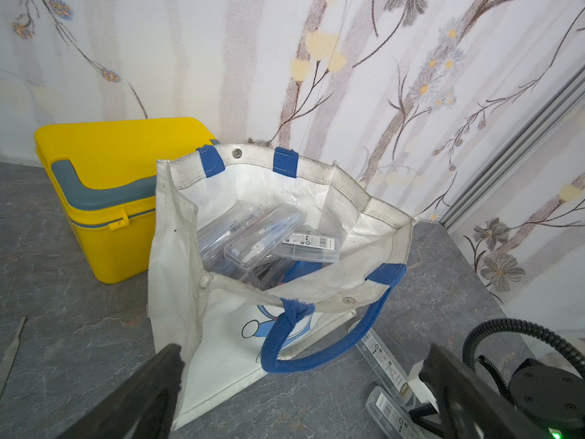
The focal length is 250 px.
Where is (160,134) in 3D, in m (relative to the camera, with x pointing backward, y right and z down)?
(-0.366, -0.190, -0.116)

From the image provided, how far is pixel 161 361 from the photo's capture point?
89 mm

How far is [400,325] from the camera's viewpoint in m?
0.468

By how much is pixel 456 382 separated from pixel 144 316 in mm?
377

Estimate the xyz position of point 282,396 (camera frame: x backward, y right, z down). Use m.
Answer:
(-0.332, -0.013, 0.223)

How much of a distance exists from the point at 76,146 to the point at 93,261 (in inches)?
5.12

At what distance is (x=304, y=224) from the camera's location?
1.313 feet

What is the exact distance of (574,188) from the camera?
0.537 meters

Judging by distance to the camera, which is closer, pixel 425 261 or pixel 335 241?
pixel 335 241

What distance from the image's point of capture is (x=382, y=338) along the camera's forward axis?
0.441m

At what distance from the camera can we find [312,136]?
0.546 meters

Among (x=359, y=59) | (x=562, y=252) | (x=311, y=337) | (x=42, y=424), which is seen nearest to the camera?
(x=42, y=424)

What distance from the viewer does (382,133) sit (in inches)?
22.60

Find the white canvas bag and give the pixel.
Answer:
(221,342)

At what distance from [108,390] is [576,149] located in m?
0.969

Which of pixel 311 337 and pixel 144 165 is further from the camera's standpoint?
pixel 311 337

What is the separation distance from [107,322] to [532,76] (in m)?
0.932

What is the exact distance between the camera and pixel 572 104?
21.51 inches

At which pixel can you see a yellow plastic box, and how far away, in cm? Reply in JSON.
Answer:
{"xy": [111, 159], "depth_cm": 30.6}
